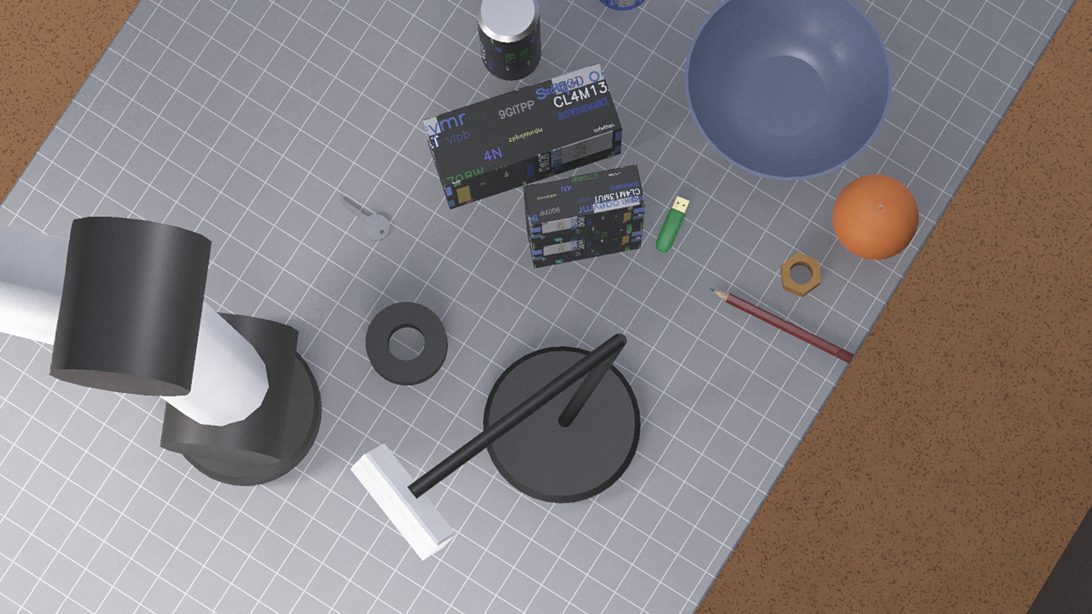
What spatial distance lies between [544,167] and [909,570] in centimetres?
107.3

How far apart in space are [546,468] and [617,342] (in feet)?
0.74

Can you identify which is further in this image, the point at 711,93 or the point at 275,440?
the point at 711,93

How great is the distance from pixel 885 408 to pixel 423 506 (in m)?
1.30

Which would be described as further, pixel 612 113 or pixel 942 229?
pixel 942 229

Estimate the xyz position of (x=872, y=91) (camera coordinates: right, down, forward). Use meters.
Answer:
(0.282, -0.186, 2.536)

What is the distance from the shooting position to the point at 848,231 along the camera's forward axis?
2492mm

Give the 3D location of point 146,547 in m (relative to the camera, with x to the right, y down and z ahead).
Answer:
(-0.341, 0.206, 2.504)

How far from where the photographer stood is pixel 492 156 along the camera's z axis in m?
2.47

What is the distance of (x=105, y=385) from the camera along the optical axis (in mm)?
2070

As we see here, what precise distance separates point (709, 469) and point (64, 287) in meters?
0.69

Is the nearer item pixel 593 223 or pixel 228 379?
pixel 228 379

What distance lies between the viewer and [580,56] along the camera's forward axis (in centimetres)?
257.9

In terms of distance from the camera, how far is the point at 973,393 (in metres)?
3.44

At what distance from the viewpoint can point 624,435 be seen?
2.50 metres

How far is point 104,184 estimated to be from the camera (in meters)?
2.56

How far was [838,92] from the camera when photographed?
2564 mm
